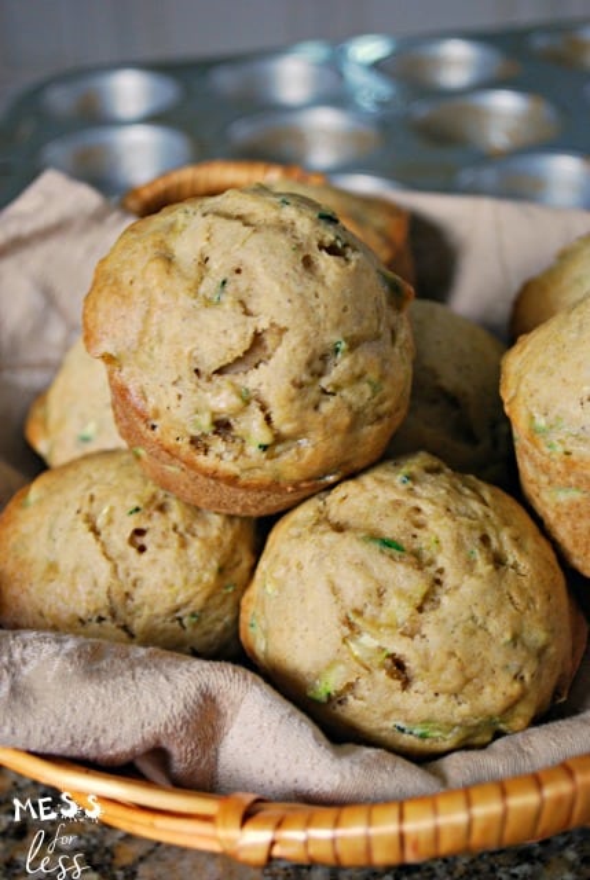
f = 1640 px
depth from camera for the zucchini muffin at (x=414, y=609)
Roughly is fine.
Approx. 0.34 meters
Tell me the distance from the camera to the point at (x=365, y=402). Roughly is fine.
Approx. 0.35 meters
What is the distance between the camera and the point at (x=424, y=362)? Roughly is fine.
Approx. 0.40 meters
How far away from the viewer does the point at (x=180, y=369) sit? Roughly is fine.
Approx. 0.34 meters
How far away from the viewer does the point at (x=138, y=367) sit? Roughly is fine.
Approx. 0.35 meters
How far is the zucchini muffin at (x=414, y=609) to the point at (x=138, y=367)? Roughly is fine.
Approx. 0.08 meters
